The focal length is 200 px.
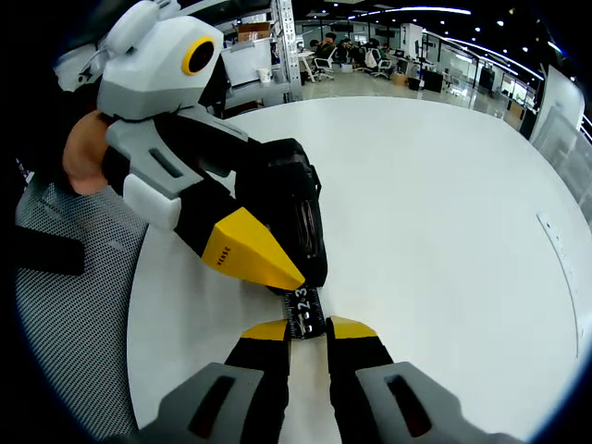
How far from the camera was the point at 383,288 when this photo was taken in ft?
0.435

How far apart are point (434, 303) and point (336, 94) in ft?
10.434

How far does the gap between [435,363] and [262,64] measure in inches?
48.02

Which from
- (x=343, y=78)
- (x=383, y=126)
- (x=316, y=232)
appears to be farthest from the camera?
(x=343, y=78)

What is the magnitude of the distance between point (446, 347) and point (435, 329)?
0.019m

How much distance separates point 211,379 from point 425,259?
0.165 meters

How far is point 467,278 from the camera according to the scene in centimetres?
12.2

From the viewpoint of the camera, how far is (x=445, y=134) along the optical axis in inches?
10.70

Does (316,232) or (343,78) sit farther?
(343,78)

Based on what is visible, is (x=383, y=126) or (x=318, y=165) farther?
(x=383, y=126)

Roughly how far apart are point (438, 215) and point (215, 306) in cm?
22.4

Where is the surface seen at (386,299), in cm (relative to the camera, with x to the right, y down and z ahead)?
(6.0, 5.2, 12.7)

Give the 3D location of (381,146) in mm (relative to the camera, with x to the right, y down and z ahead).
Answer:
(109, -114, 244)

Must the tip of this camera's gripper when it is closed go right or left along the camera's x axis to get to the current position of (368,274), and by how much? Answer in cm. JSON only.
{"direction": "right", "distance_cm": 4.6}

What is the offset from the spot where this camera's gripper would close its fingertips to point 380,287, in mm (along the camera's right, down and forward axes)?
(53, -18, 8)

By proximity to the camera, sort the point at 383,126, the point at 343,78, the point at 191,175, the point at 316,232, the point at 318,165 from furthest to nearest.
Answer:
1. the point at 343,78
2. the point at 383,126
3. the point at 318,165
4. the point at 316,232
5. the point at 191,175

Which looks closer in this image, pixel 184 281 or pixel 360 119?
pixel 184 281

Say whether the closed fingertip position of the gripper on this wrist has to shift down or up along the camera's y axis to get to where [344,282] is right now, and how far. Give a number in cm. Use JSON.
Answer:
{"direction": "up", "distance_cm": 2.1}

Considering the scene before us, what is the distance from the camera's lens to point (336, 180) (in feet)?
0.678

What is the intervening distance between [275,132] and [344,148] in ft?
0.408

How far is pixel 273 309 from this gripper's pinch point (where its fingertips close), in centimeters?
2.7

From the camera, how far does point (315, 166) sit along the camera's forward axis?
0.740 ft

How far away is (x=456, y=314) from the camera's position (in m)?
0.108

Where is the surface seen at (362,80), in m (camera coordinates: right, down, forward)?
(1.235, -3.115, 3.145)

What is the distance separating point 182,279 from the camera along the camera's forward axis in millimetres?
153

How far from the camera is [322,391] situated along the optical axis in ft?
0.307

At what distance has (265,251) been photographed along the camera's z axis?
0.083 metres
